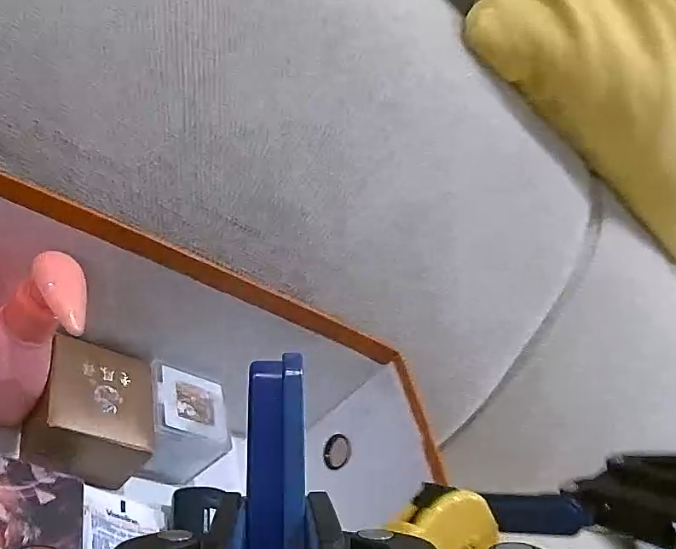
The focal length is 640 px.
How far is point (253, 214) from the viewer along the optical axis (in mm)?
309

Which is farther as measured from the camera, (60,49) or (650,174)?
(650,174)

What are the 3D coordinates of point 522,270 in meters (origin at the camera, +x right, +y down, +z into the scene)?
(0.127, -0.005, 0.421)

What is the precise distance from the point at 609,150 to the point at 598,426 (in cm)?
27.7

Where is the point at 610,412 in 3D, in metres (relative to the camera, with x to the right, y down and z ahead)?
(0.267, 0.126, 0.564)

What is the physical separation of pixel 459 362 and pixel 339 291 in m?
0.125

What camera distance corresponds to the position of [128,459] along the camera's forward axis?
26.7cm

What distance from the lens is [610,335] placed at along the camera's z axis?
1.671ft

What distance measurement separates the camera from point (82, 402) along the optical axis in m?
0.258

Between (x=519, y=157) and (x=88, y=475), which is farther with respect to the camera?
(x=519, y=157)

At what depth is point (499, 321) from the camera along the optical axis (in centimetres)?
43.1

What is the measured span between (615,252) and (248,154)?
0.328m

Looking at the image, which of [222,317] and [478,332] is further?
[478,332]

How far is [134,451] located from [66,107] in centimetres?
15.5

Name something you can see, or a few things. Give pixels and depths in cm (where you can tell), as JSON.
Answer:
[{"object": "flat blue tin", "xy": [277, 496], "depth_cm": 12.6}, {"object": "gold box", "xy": [101, 411], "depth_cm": 26.2}, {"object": "tape measure", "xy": [450, 522]}, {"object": "orange-rimmed box", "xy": [143, 240], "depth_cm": 26.4}, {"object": "clear case", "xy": [194, 411]}, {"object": "grey sofa", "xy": [194, 44], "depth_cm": 26.1}]

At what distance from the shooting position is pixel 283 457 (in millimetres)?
131

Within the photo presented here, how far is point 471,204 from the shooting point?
37.5cm

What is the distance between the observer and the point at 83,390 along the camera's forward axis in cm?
26.2
